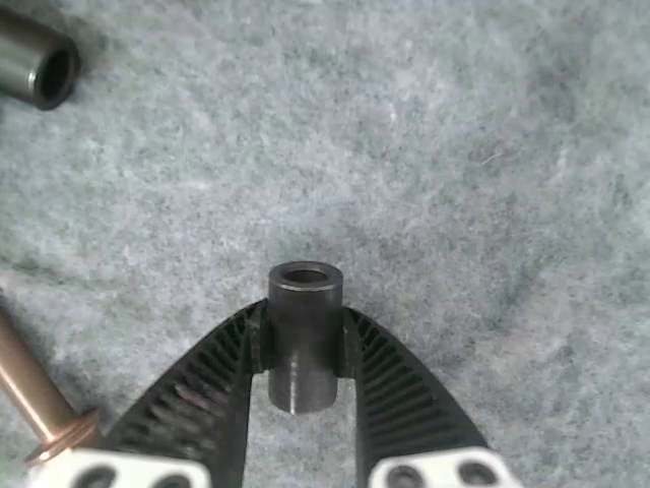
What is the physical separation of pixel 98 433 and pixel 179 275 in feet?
0.163

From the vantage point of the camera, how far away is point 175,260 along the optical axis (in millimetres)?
128

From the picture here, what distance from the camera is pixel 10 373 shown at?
0.120 m

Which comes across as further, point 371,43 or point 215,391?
point 371,43

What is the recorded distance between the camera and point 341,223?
5.06 inches

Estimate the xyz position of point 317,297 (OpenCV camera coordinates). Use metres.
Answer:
(-0.004, 0.013, 0.111)

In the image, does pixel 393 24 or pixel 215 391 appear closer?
pixel 215 391

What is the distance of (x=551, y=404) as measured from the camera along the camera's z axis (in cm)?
14.1

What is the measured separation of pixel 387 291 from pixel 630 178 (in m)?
0.076

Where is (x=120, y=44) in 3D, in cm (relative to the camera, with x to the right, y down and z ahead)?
(-5.5, -5.1, 11.7)

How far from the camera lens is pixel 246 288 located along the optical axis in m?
0.130

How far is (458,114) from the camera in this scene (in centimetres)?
12.5

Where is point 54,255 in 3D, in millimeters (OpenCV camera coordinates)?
(-76, 3, 125)

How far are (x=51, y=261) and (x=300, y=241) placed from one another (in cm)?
6.8

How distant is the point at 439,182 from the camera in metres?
0.128

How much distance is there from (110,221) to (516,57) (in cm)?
11.8

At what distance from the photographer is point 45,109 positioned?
4.38 inches

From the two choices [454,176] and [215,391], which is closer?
[215,391]

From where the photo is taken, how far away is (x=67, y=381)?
5.17 inches

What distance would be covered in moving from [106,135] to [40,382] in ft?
0.223

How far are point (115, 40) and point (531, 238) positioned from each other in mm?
124
